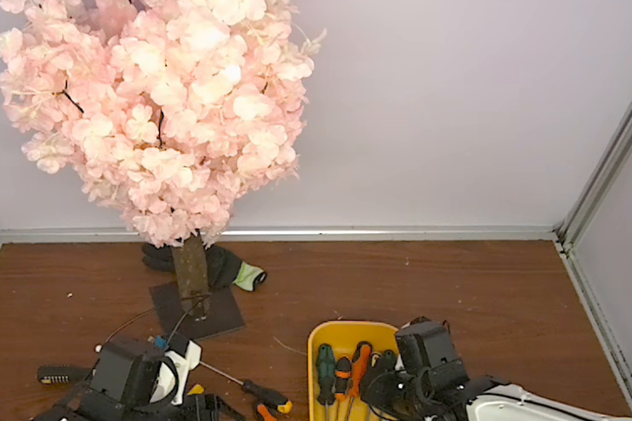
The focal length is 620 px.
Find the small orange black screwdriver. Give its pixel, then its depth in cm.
(342, 373), 100.3 cm
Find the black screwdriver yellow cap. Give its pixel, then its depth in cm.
(285, 407), 96.6 cm
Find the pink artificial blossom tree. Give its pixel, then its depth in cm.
(173, 82), 62.3 cm
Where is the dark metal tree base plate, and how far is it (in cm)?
(222, 315), 111.3 cm
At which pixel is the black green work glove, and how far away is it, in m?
(225, 270), 1.157 m
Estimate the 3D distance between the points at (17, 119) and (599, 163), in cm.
101.1
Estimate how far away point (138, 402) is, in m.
0.648
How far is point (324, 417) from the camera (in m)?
0.966
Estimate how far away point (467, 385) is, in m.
0.706
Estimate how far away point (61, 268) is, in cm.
120.9
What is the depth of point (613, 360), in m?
1.099
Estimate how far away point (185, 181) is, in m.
0.659
